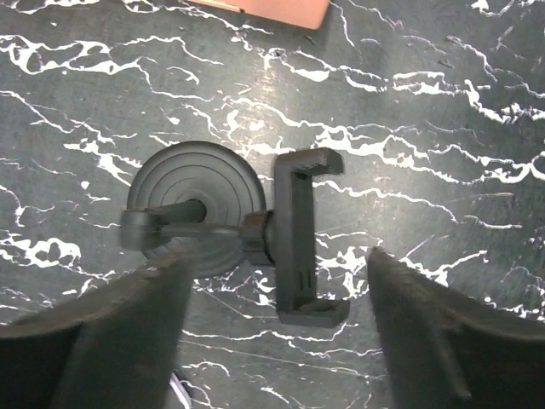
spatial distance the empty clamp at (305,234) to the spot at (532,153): 277 mm
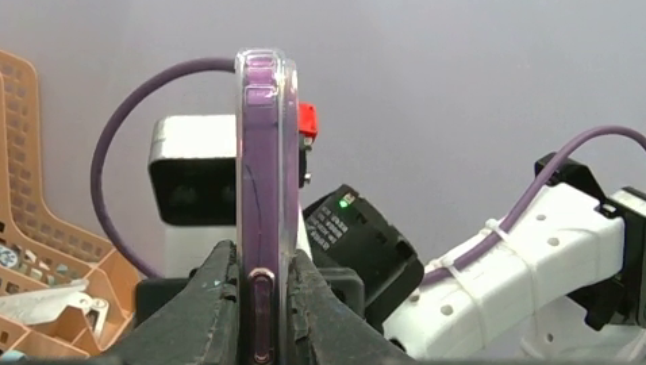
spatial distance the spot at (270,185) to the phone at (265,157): 6 mm
